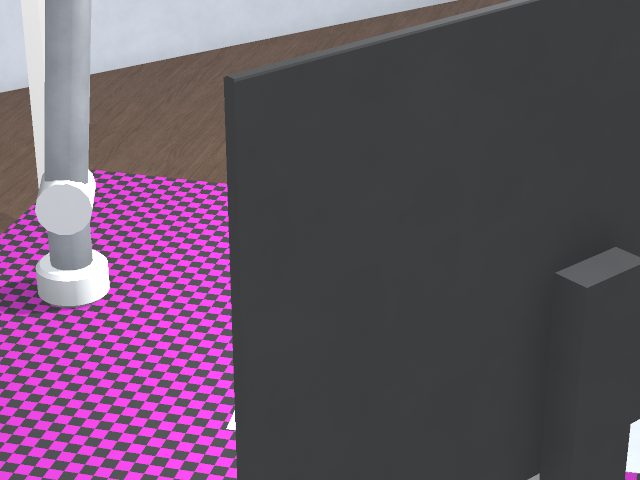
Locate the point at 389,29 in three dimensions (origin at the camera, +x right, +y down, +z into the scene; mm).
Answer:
(204, -619, 4260)

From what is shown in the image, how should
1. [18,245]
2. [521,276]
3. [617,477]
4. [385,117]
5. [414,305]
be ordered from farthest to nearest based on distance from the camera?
1. [18,245]
2. [617,477]
3. [521,276]
4. [414,305]
5. [385,117]

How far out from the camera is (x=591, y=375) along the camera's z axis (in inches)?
34.43

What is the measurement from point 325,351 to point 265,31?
348.5 cm

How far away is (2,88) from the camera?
3782 mm

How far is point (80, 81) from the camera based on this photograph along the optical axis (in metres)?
1.325

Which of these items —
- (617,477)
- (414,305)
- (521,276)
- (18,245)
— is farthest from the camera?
(18,245)

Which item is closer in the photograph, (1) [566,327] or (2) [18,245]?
(1) [566,327]

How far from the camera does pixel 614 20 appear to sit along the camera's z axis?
32.12 inches

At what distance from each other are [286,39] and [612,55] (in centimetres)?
339.6

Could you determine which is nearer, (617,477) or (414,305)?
(414,305)

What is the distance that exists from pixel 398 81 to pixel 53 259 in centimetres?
75.1

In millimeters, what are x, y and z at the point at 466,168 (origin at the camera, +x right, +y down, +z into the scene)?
(79, -38, 777)

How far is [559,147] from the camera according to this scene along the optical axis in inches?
32.39

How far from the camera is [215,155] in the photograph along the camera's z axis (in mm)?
3393

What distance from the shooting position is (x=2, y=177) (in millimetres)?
3280

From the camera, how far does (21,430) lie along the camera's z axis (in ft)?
3.984

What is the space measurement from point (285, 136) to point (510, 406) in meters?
0.277

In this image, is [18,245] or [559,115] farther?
[18,245]

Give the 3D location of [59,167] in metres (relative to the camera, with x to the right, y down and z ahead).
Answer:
(-0.244, -0.068, 1.356)

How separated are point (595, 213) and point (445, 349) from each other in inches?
5.16

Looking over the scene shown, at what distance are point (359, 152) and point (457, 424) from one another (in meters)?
0.208

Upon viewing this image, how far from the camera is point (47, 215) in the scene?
53.79 inches
